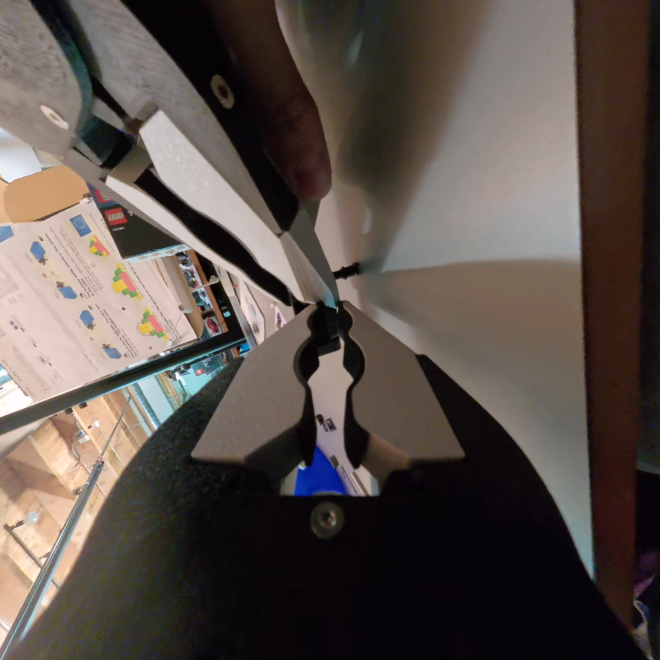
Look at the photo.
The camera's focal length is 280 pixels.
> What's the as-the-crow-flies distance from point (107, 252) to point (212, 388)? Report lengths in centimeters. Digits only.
56.0
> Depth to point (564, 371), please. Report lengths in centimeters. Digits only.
7.8
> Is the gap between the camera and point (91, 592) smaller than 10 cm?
Yes
